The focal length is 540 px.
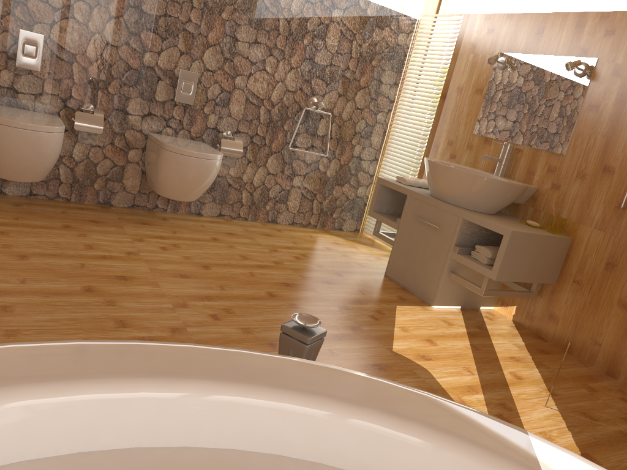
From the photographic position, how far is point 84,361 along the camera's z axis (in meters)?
0.43

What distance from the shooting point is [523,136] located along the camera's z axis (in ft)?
10.6

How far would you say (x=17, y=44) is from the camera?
2.93 meters

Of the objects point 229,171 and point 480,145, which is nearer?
point 480,145

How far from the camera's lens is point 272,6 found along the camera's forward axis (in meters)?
3.53

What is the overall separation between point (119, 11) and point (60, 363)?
316 cm

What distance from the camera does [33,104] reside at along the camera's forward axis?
3.06 m

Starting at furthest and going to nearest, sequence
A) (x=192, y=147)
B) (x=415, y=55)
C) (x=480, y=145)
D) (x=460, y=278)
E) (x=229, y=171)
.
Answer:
1. (x=415, y=55)
2. (x=229, y=171)
3. (x=480, y=145)
4. (x=192, y=147)
5. (x=460, y=278)

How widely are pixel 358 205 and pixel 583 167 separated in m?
1.84

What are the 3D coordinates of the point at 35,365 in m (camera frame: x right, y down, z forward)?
(-0.21, 0.10, 0.41)

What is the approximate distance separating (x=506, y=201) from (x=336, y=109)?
153 centimetres

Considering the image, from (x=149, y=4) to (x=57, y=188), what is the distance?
1.22m

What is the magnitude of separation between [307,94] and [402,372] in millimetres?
2323

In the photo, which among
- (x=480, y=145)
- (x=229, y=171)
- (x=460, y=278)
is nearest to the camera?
(x=460, y=278)

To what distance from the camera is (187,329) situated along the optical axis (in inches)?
81.5

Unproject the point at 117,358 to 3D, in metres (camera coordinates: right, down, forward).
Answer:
(-0.16, 0.10, 0.45)

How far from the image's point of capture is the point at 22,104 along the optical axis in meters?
3.03

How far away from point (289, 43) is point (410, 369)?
2414 millimetres

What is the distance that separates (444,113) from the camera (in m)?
3.81

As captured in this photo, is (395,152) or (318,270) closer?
(318,270)

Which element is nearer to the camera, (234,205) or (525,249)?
(525,249)

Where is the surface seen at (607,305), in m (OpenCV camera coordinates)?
(1.08, 0.26, 2.00)

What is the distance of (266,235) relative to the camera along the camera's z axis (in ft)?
12.1
